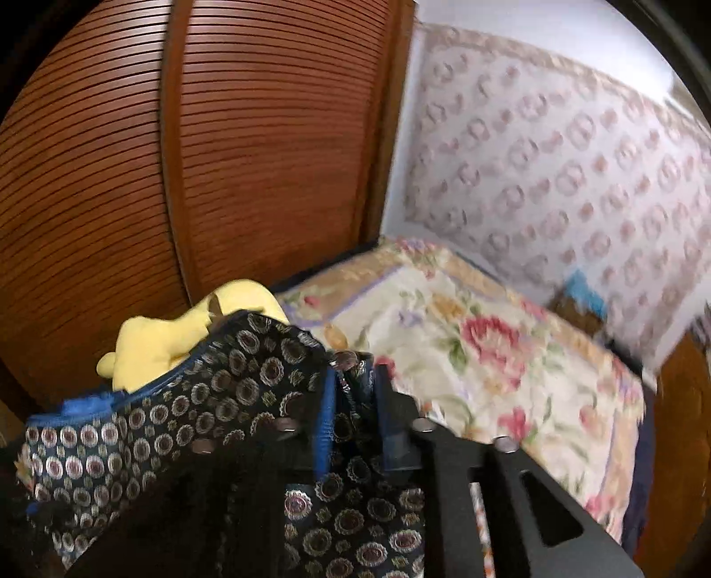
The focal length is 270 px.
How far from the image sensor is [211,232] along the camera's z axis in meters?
0.684

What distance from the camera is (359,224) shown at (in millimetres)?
1196

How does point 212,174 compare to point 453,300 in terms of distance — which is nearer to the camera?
point 212,174

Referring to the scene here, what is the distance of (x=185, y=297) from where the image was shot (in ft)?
2.405

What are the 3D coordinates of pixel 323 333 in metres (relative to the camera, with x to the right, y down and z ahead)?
(-0.077, 0.069, 0.675)

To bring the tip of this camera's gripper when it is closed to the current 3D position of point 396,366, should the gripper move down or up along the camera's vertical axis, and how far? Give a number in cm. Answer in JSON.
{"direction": "down", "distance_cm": 10.6}

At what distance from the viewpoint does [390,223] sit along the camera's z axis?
2161 mm

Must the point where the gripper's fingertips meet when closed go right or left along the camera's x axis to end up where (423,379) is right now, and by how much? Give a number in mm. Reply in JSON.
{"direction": "right", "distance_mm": 157}

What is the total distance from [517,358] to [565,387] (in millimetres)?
194

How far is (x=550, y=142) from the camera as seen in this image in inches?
43.83

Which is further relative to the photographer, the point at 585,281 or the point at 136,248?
the point at 585,281

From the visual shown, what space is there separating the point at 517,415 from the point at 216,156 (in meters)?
0.979

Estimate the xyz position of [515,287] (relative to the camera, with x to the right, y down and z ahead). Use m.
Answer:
(1.072, -0.113, 1.632)

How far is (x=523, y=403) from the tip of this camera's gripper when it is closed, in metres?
0.657

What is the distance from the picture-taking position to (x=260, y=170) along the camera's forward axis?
2.279 ft

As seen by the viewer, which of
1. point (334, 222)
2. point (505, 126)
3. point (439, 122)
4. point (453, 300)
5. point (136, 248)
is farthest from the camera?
point (439, 122)

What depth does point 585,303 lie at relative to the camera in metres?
1.196

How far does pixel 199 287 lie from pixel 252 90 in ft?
1.908

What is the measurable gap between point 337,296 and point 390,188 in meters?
1.580

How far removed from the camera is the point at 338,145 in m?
0.857

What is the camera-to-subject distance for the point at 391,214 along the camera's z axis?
2.126 metres

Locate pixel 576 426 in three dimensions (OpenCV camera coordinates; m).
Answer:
(0.606, 0.333, 0.522)

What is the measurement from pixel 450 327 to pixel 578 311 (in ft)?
3.389

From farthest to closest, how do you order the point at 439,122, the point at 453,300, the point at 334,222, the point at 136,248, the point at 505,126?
the point at 439,122, the point at 505,126, the point at 334,222, the point at 453,300, the point at 136,248

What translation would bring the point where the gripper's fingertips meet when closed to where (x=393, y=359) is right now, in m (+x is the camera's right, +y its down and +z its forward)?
(0.089, 0.094, 0.518)

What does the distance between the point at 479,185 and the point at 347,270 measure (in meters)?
1.265

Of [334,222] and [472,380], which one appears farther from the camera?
[334,222]
